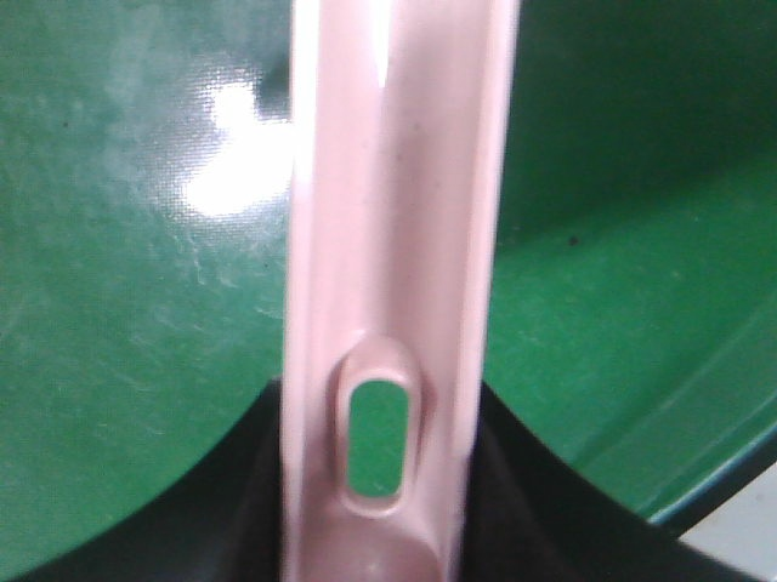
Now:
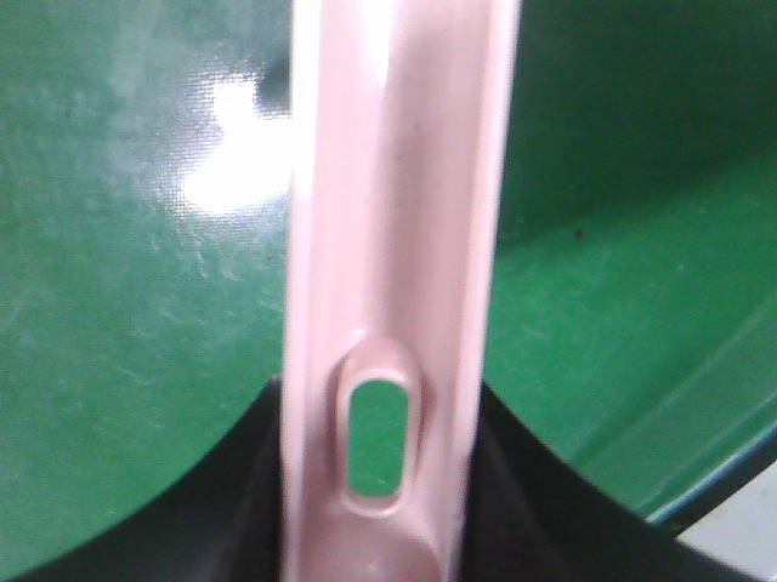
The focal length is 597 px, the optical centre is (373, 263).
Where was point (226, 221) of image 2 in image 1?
[224, 228]
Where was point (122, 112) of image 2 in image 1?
[120, 120]
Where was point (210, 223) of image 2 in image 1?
[208, 231]
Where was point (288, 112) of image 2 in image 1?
[287, 115]
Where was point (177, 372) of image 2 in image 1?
[175, 379]
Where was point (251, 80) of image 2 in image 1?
[250, 89]
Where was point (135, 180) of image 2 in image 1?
[133, 188]
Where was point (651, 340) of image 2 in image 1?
[646, 345]
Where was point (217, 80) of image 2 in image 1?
[215, 89]
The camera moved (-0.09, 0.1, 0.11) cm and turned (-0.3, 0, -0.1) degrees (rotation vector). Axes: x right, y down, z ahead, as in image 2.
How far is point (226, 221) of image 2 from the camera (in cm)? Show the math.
Match in image 1: (224, 228)
Lens distortion: small
Without the rotation = (224, 228) rotated by (0.3, 0, 0.1) degrees = (224, 225)
Parallax in y = 225 - 221 = 4 px, too small to triangulate
Estimated depth ~ 17.7 cm
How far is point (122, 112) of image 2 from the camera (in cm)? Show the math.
Match in image 1: (120, 120)
Lens distortion: small
Without the rotation = (120, 120) rotated by (0.3, 0, 0.1) degrees = (120, 116)
Parallax in y = 116 - 112 = 4 px, too small to triangulate
Estimated depth ~ 16.4 cm
